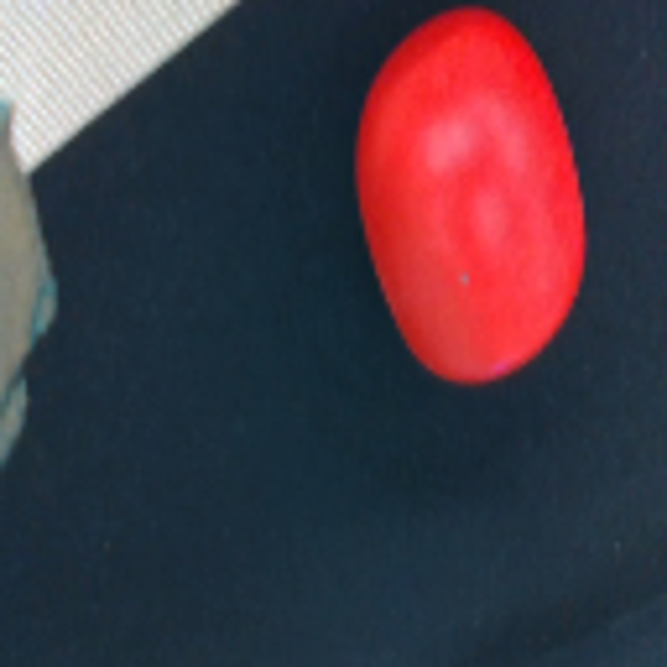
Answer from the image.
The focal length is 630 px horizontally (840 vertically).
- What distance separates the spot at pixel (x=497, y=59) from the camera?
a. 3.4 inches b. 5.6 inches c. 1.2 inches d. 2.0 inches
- b
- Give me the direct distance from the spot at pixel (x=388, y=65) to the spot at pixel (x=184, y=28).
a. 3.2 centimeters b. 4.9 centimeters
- b
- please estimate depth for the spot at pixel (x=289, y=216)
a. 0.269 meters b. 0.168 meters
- b
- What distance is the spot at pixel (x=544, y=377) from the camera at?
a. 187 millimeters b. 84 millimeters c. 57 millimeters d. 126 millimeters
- a
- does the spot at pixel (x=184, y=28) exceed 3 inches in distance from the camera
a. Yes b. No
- a
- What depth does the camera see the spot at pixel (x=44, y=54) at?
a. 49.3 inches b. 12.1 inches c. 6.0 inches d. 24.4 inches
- c
